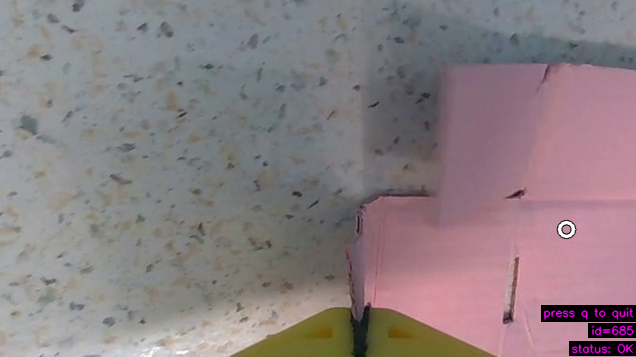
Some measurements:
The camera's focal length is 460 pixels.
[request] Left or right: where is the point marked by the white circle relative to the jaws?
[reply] My answer: right.
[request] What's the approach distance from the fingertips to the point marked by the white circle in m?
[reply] Roughly 0.048 m.
